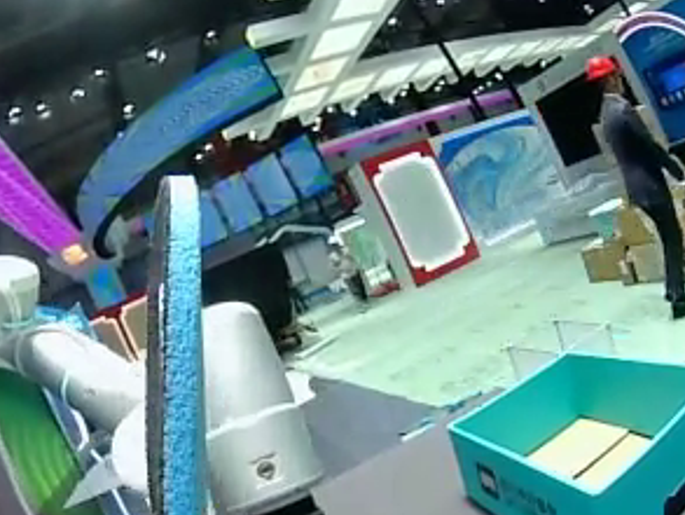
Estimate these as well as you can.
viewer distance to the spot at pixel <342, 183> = 894 centimetres
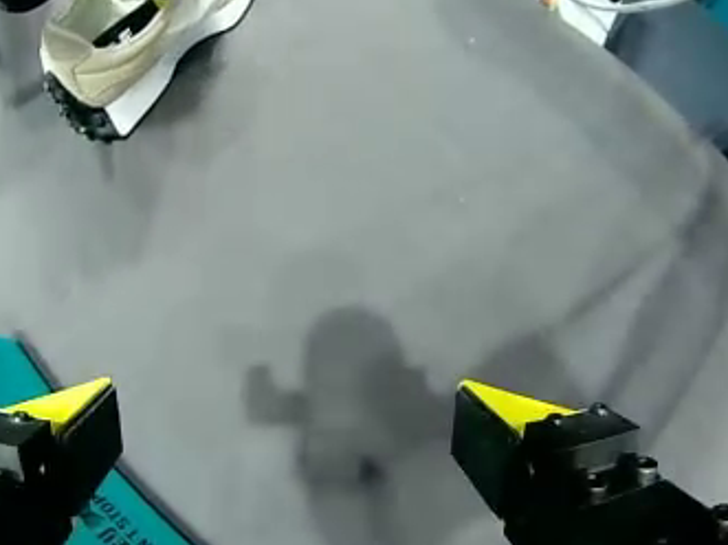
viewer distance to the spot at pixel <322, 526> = 31 centimetres
